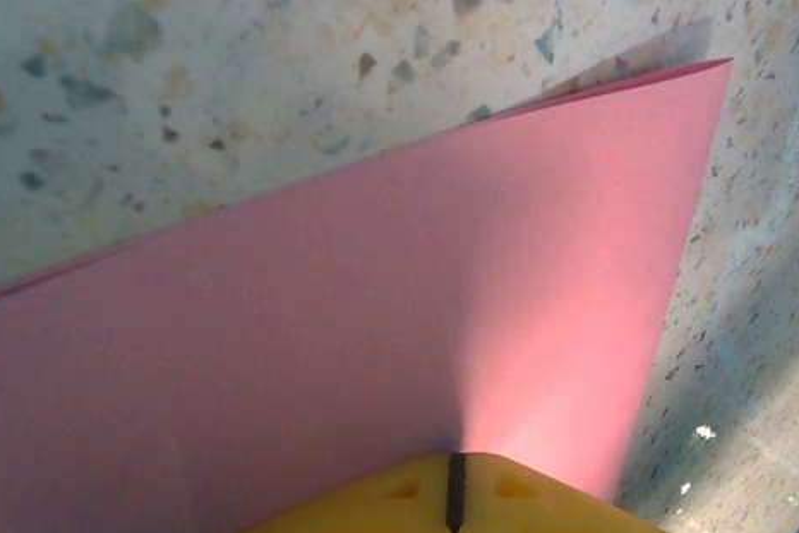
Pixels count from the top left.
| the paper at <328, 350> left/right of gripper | left |
